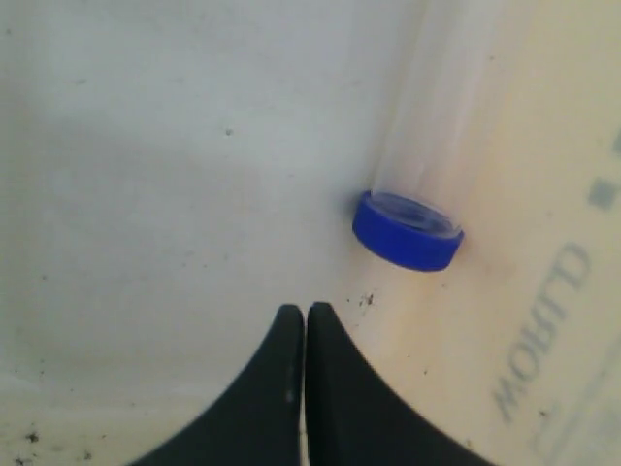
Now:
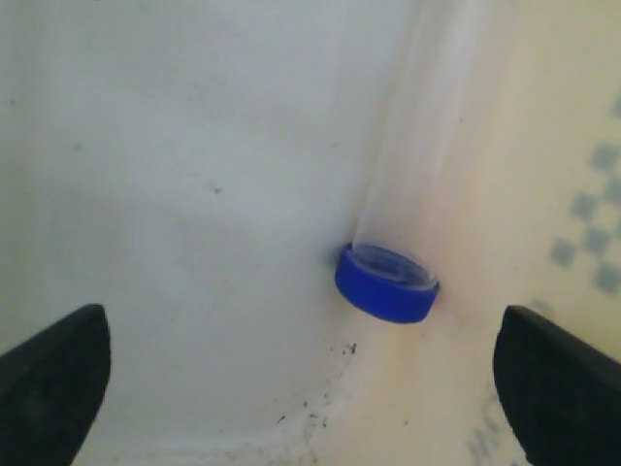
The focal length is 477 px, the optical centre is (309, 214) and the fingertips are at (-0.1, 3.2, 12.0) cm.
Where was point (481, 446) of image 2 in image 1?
[507, 394]
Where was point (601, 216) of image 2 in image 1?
out of view
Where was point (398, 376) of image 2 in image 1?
[417, 326]
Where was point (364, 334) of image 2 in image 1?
[383, 283]
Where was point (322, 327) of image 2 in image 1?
[338, 277]
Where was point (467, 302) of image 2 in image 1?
[493, 250]
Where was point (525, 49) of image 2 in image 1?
out of view
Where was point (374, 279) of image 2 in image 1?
[394, 225]
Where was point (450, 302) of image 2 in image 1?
[475, 251]
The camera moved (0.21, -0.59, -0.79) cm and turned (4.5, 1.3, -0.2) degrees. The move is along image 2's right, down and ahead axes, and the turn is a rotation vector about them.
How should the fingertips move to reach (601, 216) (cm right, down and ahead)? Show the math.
Same point in image 1: out of view, so can't triangulate
Estimated depth ~ 12.3 cm
Right of the camera = (x - centre x) * depth / focal length = (601 - 309) * 12.3 / 477 = 7.5 cm
Down from the camera = (y - centre y) * depth / focal length = (216 - 214) * 12.3 / 477 = 0.1 cm
From the fingertips = (right, down, depth) - fingertips = (7.5, 0.1, 12.3) - (-0.1, 3.2, 12.0) = (7.6, -3.1, 0.3) cm
Between the fingers? no
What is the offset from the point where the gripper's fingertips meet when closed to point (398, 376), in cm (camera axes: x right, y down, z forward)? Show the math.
Same point in image 1: (417, 326)
Lens distortion: small, but the point shifts too little to triangulate reliably
Estimated depth ~ 18.6 cm
Right of the camera = (x - centre x) * depth / focal length = (398 - 309) * 18.6 / 477 = 3.5 cm
Down from the camera = (y - centre y) * depth / focal length = (376 - 214) * 18.6 / 477 = 6.3 cm
From the fingertips = (right, down, depth) - fingertips = (3.5, 6.3, 18.6) - (-0.1, 3.2, 12.0) = (3.6, 3.1, 6.6) cm
Between the fingers? no
